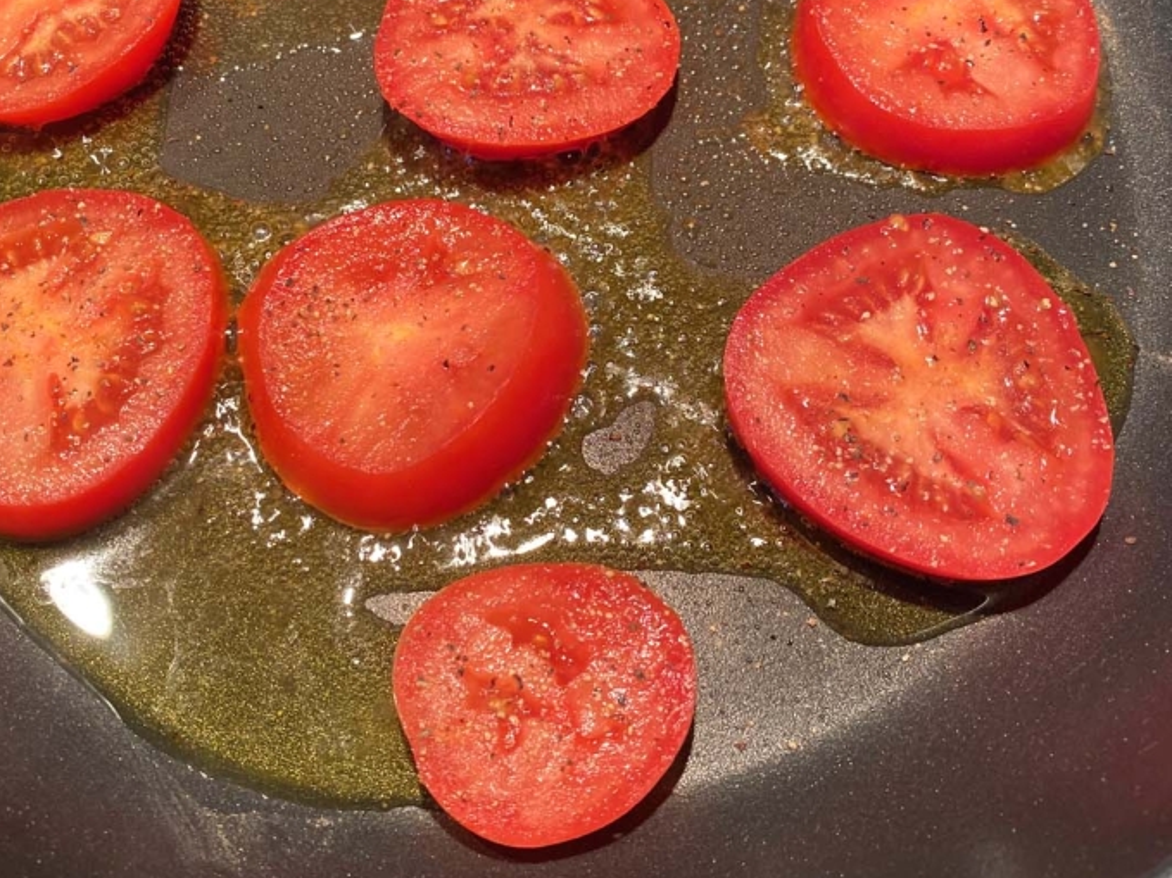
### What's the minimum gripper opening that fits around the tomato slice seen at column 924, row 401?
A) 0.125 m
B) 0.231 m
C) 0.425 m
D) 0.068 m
D) 0.068 m

